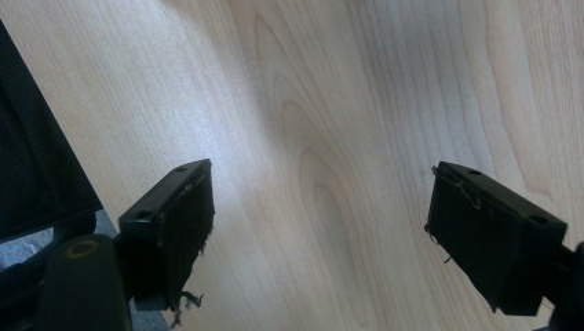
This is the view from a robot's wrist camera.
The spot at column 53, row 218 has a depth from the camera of 33 centimetres.
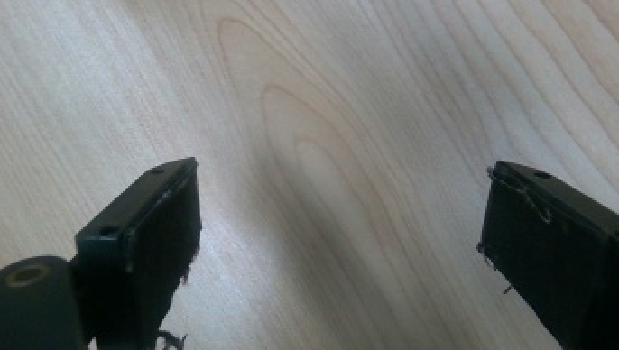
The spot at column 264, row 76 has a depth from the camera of 14 centimetres.
